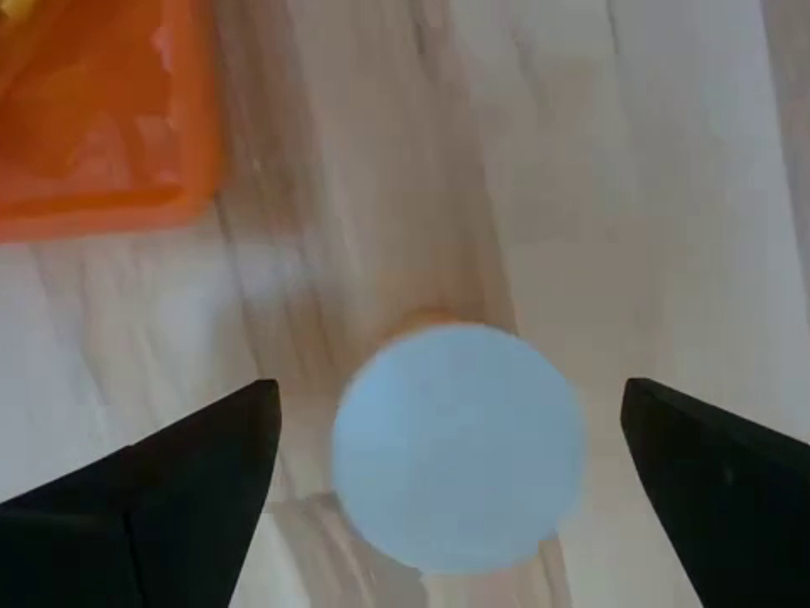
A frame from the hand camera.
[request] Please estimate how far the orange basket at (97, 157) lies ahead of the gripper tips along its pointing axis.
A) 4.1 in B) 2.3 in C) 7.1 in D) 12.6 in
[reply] B
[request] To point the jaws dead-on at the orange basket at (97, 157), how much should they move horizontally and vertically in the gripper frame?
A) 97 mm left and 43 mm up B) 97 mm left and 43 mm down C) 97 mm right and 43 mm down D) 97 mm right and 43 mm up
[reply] A
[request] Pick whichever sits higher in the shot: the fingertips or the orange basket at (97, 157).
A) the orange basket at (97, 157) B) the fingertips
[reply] A
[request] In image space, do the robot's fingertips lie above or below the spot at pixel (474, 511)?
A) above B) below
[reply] A
